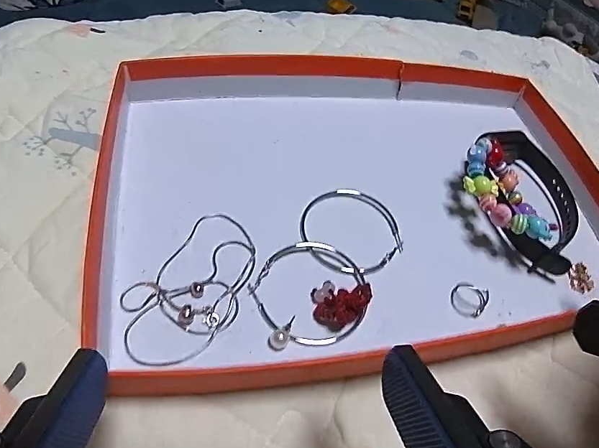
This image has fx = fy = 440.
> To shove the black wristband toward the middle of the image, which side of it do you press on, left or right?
Right
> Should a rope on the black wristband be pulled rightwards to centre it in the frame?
No
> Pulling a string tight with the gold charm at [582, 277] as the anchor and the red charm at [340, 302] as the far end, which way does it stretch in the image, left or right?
Left
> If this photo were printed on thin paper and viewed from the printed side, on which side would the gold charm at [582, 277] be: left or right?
Right
